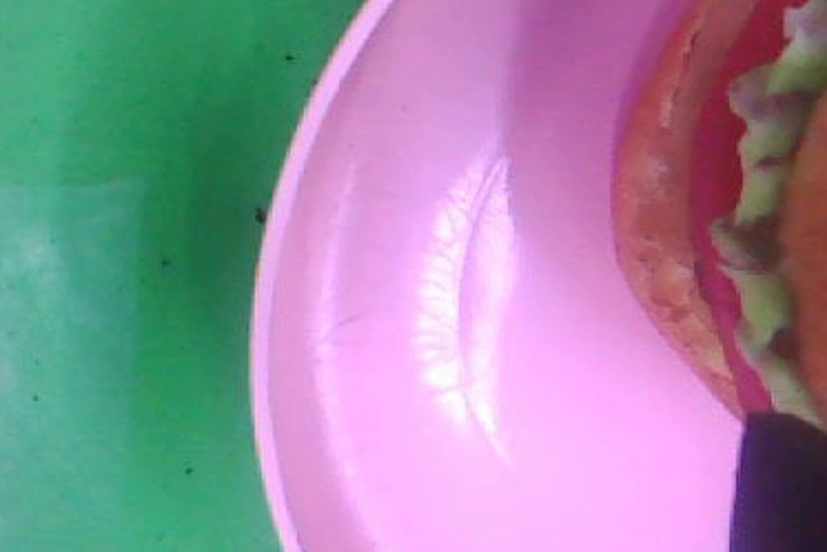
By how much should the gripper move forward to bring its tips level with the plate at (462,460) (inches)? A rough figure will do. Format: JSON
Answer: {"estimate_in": 4}
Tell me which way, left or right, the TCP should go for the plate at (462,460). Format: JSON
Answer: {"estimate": "right"}
